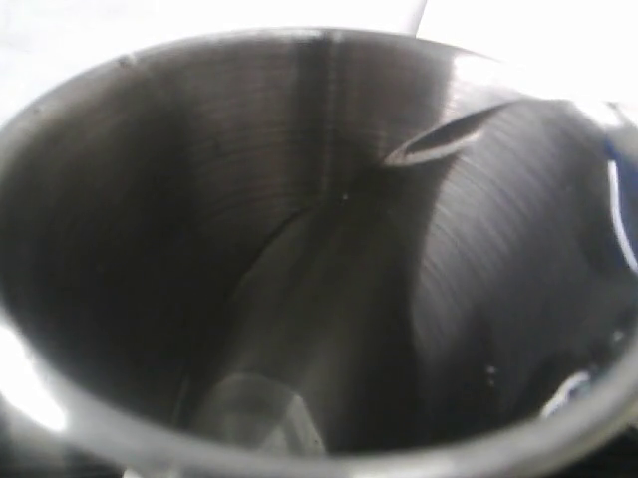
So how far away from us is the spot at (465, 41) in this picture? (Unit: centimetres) The spot at (465, 41) sits about 49.2 centimetres away.
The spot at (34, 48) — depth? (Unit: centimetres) Depth: 37.7 centimetres.
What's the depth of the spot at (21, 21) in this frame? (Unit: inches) Around 15.0 inches.
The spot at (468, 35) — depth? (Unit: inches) 19.4 inches.
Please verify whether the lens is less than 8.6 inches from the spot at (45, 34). Nope
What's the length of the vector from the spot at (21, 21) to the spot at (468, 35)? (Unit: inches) Estimated: 15.5 inches.
